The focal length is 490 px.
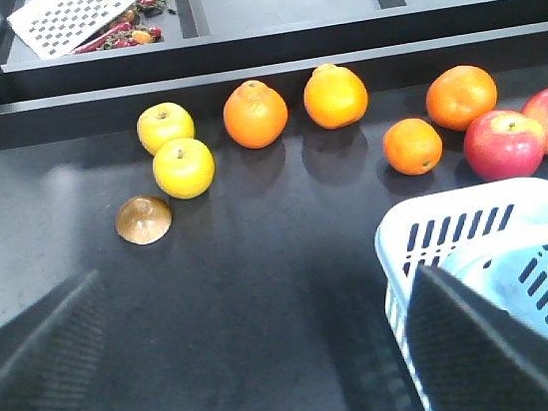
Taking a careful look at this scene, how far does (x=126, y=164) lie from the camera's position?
720 millimetres

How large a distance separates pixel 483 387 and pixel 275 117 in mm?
625

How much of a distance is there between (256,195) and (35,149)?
35.6 centimetres

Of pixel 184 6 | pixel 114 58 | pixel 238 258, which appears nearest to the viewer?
pixel 238 258

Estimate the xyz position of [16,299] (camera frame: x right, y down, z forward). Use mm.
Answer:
(-305, 111, 586)

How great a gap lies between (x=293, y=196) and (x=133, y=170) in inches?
9.44

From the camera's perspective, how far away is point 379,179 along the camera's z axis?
26.92 inches

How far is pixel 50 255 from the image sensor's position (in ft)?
2.04

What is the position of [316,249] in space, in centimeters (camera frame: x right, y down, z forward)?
(5.3, 5.5, 61.5)

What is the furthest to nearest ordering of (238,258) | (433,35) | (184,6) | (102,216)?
1. (184,6)
2. (433,35)
3. (102,216)
4. (238,258)

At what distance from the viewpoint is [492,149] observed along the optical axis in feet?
2.02

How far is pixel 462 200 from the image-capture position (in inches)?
18.65

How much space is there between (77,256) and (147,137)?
0.18 meters

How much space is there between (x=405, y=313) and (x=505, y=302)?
0.50 metres

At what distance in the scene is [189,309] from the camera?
570mm

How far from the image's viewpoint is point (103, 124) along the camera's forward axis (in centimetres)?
74.6

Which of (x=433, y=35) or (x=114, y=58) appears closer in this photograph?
(x=114, y=58)

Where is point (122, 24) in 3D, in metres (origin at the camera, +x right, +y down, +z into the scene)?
(-0.286, -0.342, 0.909)

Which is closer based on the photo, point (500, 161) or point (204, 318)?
point (204, 318)

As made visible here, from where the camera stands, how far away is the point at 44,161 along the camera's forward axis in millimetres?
728

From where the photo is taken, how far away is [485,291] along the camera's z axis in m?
0.56

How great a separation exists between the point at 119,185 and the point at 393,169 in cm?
38.8

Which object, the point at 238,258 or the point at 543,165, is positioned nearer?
the point at 238,258
